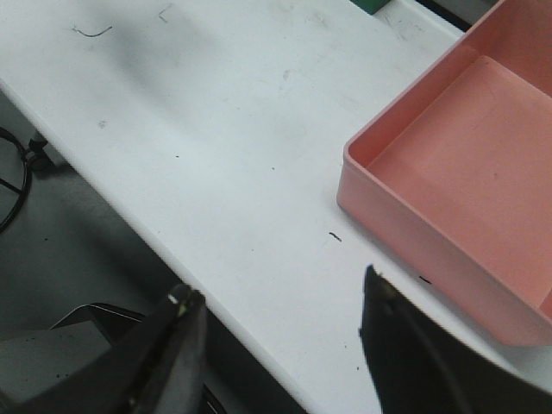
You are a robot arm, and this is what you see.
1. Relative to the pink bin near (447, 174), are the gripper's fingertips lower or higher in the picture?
lower
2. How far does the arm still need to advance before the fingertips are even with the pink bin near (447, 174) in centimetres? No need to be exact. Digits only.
35
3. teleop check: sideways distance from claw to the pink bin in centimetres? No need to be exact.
right: 19
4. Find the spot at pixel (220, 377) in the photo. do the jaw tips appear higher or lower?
higher
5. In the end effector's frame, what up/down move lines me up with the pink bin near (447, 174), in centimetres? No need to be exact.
down: 7
